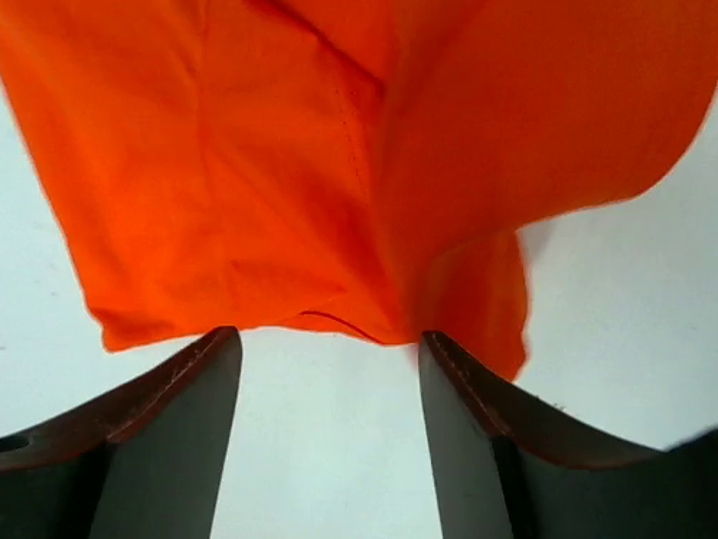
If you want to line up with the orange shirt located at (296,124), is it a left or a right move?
The orange shirt located at (296,124)? left.
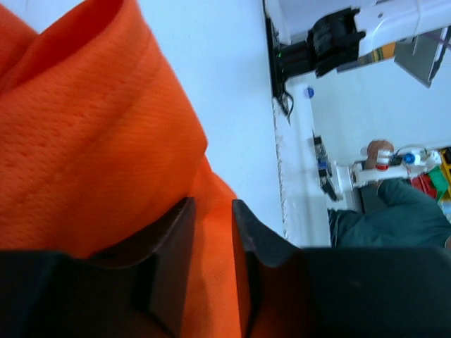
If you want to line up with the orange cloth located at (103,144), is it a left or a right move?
The orange cloth located at (103,144)? left.
